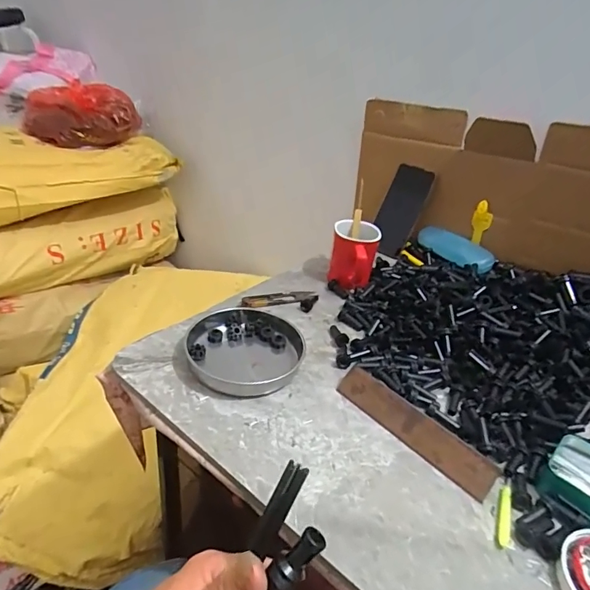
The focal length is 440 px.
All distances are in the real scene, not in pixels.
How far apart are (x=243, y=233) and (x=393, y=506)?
1.10 meters

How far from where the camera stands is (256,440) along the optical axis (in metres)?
0.45

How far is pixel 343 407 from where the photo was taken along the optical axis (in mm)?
502

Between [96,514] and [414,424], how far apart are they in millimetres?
681

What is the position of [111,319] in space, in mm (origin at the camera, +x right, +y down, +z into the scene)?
(-456, 62, 1104)

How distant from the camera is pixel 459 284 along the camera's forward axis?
0.70 m

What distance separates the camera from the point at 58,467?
0.90 m

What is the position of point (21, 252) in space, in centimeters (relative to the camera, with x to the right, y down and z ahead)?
(-65.8, -10.1, 106.7)

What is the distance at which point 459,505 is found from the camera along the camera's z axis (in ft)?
1.35

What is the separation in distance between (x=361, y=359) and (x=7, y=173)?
3.152ft

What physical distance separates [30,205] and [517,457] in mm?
1105

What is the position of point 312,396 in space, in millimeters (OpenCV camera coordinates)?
(20, 117, 511)

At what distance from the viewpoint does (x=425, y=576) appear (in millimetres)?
355

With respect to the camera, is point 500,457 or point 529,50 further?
point 529,50

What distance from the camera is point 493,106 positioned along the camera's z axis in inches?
28.94

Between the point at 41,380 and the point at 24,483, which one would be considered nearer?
the point at 24,483

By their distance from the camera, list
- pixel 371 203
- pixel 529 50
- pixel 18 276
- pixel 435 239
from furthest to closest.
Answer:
pixel 18 276, pixel 371 203, pixel 435 239, pixel 529 50

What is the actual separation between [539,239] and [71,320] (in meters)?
1.09

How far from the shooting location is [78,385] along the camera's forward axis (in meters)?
1.00

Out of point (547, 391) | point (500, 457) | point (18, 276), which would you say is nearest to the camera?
point (500, 457)

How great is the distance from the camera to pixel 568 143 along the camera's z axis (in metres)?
0.69

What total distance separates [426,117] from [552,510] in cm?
66.4

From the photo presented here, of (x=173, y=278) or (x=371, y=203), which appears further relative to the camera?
(x=173, y=278)
